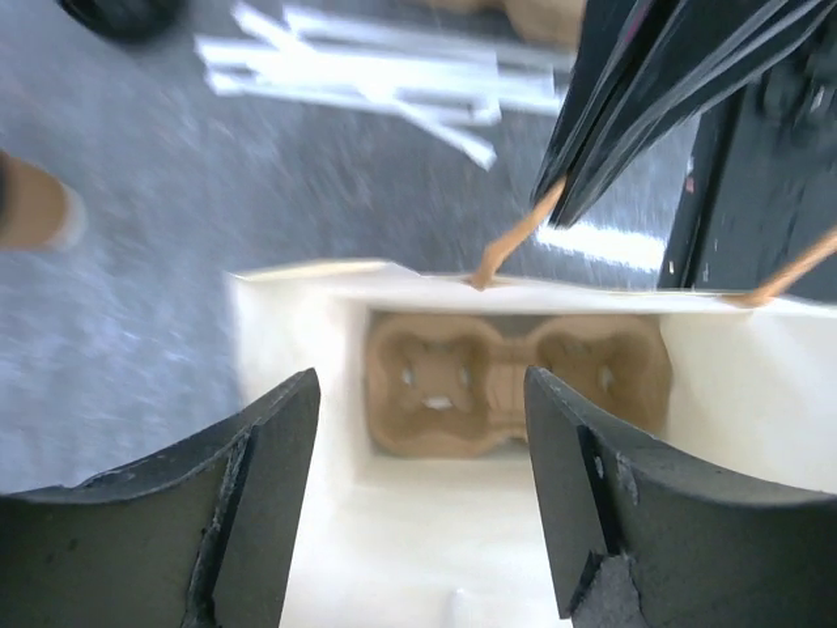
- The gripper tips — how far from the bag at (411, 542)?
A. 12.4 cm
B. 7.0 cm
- A
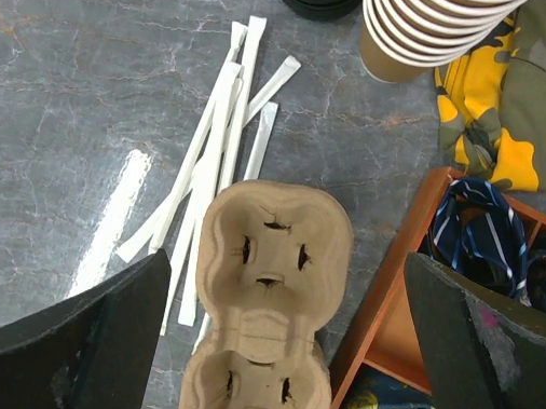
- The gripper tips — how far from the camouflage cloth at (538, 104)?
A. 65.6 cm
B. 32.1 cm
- B
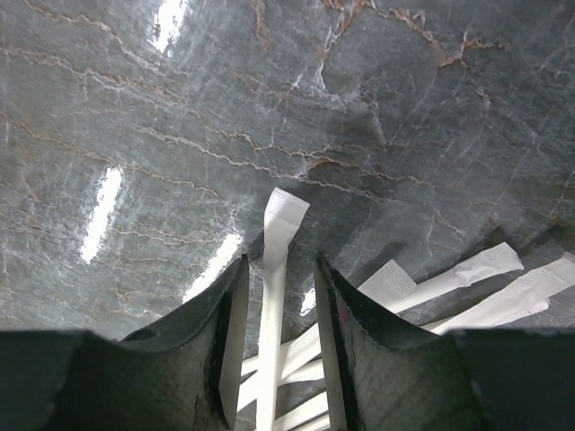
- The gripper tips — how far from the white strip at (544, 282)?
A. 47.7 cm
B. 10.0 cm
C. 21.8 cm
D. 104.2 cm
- B
